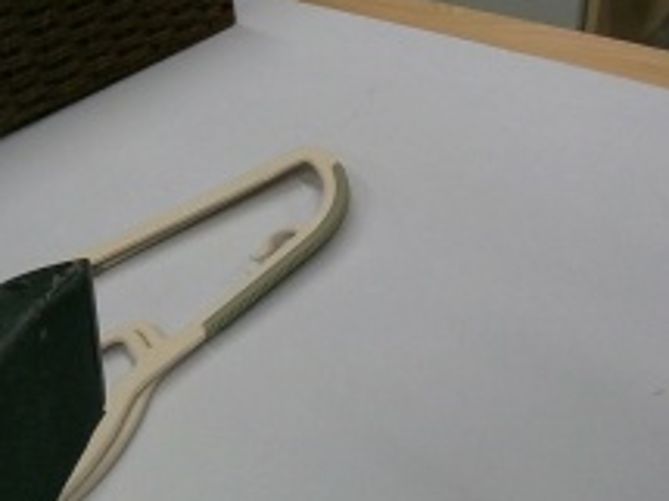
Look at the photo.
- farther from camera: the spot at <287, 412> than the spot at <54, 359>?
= yes
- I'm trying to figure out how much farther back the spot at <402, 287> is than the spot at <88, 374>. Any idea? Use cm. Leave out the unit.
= 20.8
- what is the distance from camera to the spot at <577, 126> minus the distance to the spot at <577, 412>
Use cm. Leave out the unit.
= 14.2
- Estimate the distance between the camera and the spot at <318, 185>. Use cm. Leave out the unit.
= 36.4
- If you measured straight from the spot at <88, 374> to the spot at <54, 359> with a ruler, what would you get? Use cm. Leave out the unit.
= 0.9
